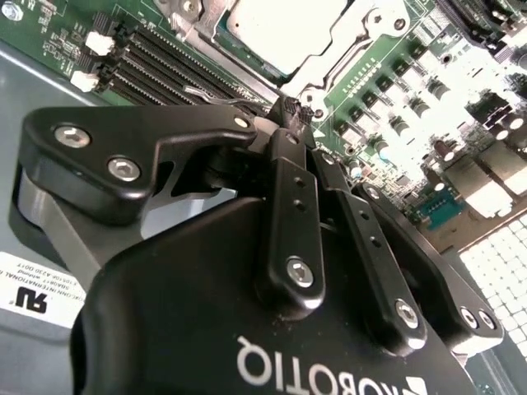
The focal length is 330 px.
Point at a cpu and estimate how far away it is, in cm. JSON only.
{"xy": [281, 29], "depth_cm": 14.6}
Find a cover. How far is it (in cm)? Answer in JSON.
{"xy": [351, 40], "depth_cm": 15.1}
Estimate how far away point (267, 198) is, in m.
0.096
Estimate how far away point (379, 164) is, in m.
0.200
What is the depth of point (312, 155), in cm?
13.3
